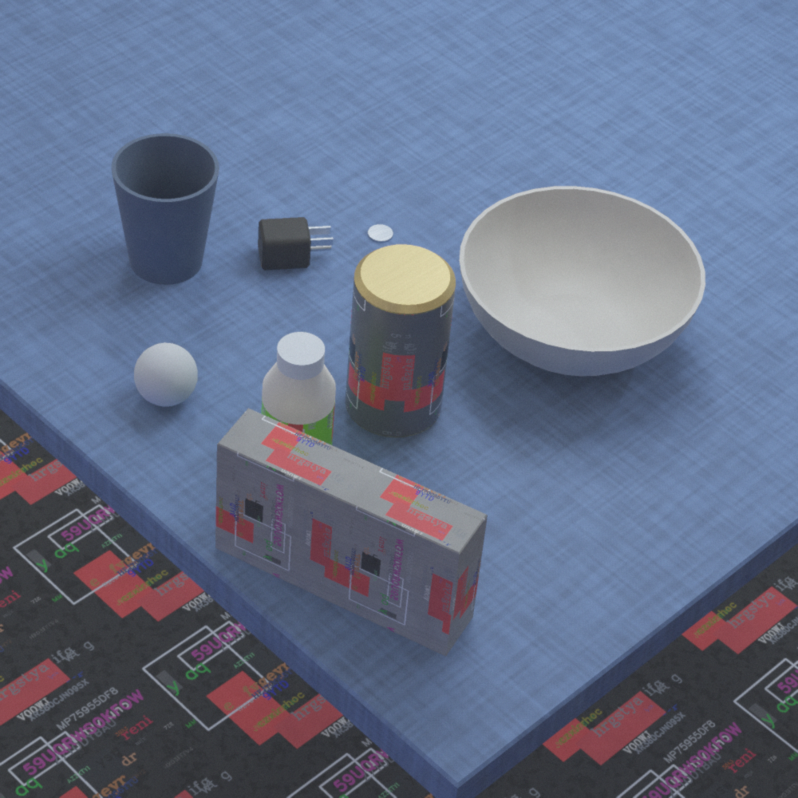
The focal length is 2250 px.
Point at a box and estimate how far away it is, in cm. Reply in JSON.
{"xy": [348, 531], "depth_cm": 135.9}
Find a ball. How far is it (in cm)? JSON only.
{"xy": [165, 374], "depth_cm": 149.5}
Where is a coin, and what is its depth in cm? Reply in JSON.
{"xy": [380, 233], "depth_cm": 166.3}
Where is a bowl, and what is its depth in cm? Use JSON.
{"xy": [580, 278], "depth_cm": 163.4}
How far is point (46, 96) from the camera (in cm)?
175.3
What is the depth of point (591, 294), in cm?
162.7
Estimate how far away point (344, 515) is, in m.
1.35
